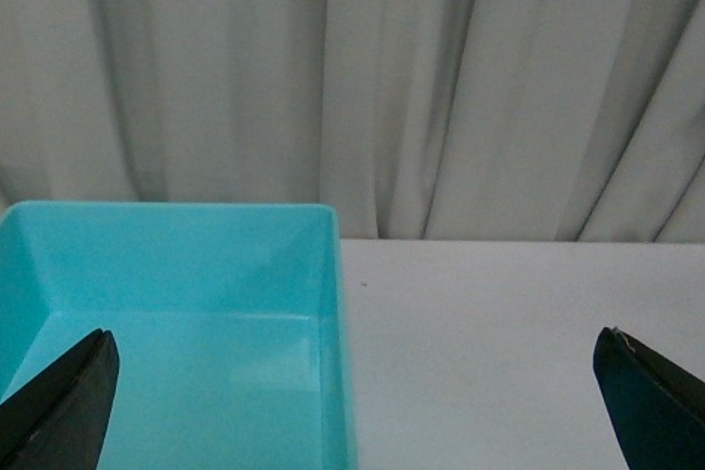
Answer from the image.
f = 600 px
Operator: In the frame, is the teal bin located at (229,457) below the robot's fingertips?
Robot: Yes
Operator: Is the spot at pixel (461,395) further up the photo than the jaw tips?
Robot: No
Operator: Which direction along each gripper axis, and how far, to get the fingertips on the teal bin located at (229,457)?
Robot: Left by 4.9 cm, down by 25.0 cm and forward by 16.6 cm
